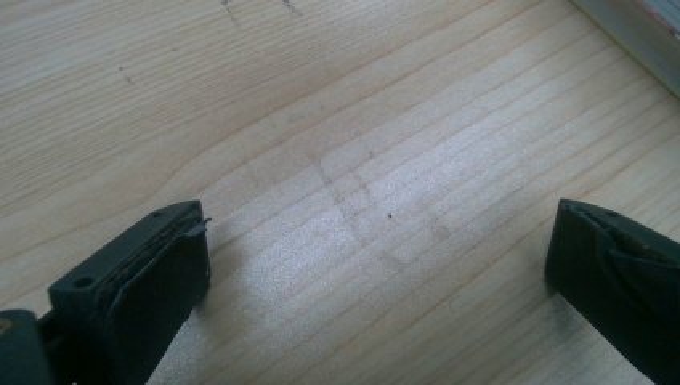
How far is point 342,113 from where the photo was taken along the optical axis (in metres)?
0.114

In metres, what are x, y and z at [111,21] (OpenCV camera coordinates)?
(-0.084, -0.063, 0.127)

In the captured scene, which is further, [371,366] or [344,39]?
[344,39]

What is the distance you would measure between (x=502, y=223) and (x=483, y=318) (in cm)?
2.8

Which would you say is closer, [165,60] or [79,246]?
[79,246]

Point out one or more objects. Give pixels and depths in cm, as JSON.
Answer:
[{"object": "flat book", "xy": [642, 26], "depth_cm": 11.3}]

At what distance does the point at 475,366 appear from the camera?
0.090m

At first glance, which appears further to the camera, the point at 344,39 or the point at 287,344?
the point at 344,39

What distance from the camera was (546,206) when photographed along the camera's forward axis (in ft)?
0.341

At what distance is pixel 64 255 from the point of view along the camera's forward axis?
3.90 inches

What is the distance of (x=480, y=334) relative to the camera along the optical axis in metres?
0.092

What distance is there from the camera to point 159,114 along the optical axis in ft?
0.374

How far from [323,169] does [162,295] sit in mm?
57

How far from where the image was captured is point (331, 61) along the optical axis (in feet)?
0.397

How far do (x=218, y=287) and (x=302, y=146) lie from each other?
0.159ft

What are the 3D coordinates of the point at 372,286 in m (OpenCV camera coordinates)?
(0.009, 0.026, 0.096)

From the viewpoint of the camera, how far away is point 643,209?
4.07 inches

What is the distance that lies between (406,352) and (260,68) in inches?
3.96
